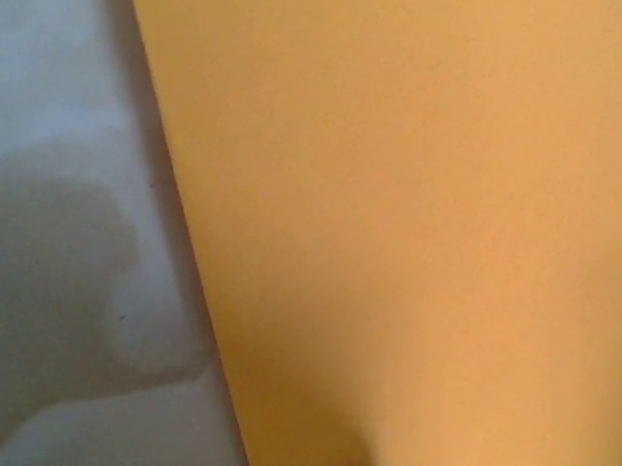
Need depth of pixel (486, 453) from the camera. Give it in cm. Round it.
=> 11
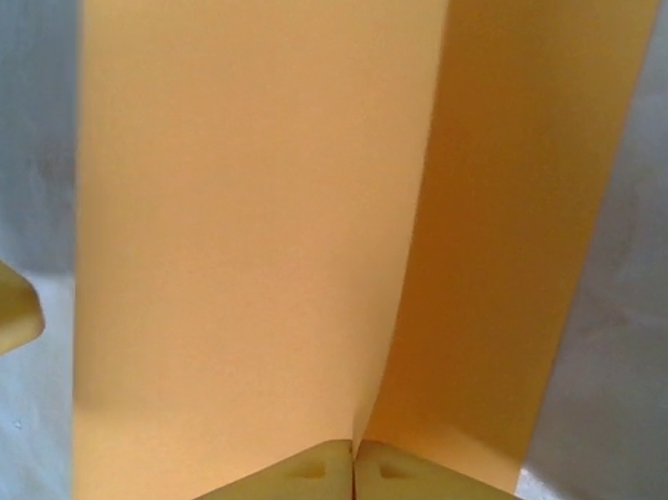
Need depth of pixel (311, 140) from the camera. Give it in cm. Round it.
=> 11
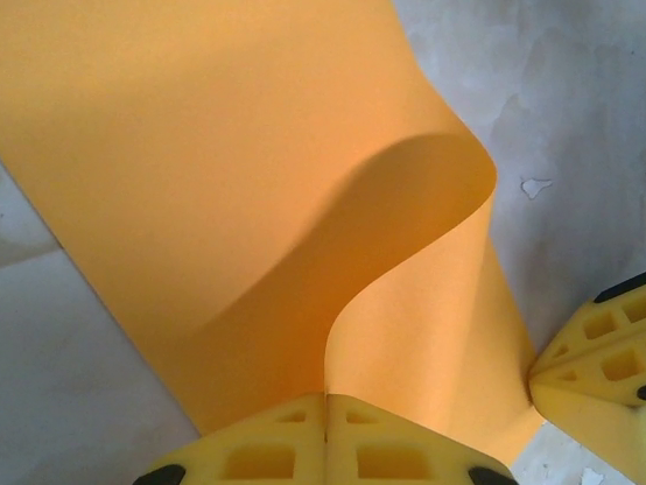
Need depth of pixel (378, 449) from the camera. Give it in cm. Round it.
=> 7
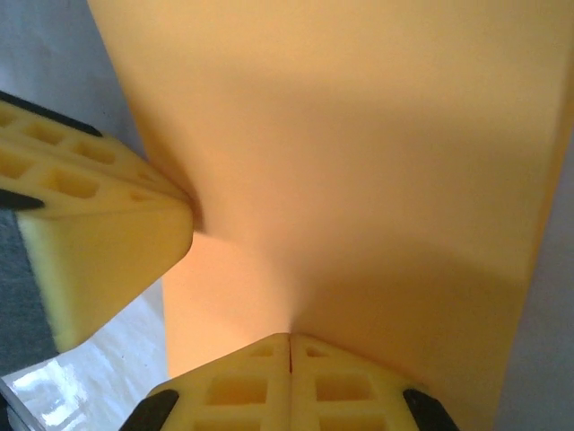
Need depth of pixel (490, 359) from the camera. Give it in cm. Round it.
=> 7
